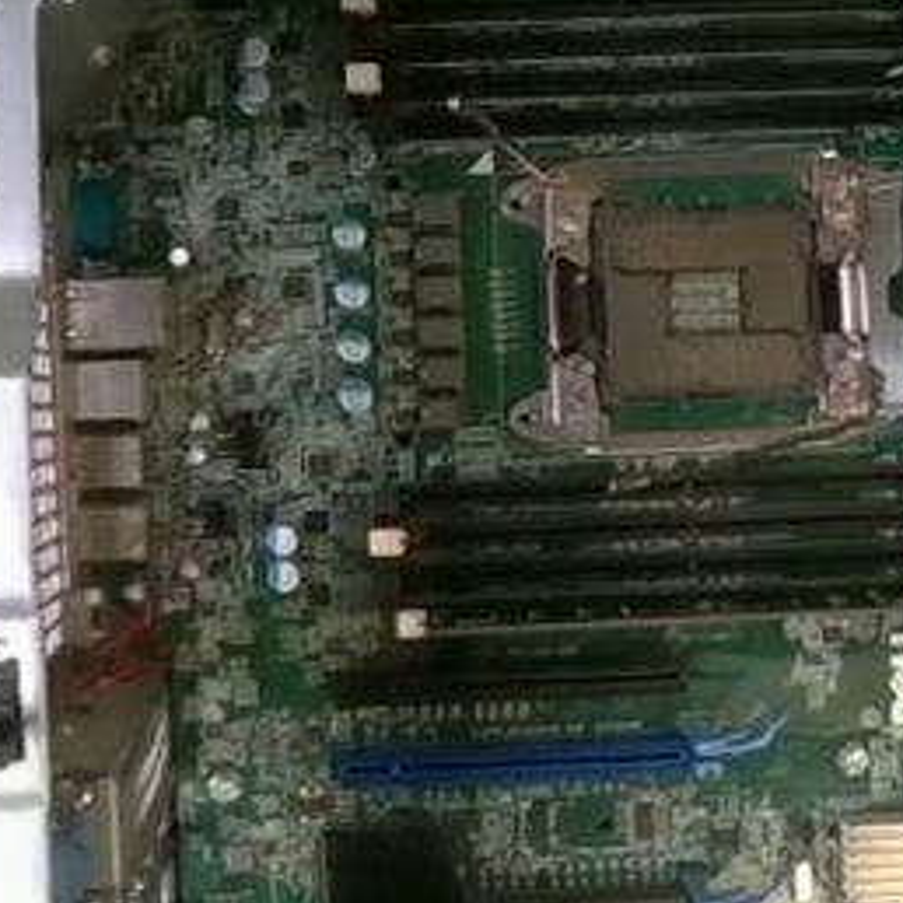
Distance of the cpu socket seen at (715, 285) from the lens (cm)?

35.4 cm

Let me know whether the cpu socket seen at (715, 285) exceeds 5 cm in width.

yes

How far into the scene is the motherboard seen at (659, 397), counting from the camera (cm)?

35.3 cm

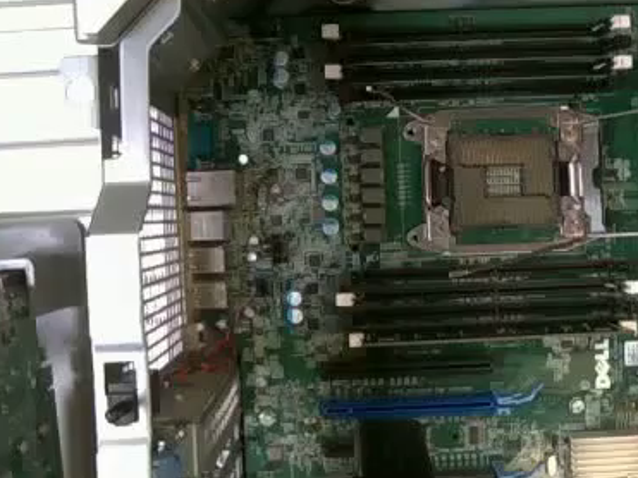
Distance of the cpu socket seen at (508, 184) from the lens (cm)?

35.3 cm

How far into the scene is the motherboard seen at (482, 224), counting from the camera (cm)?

35.2 cm

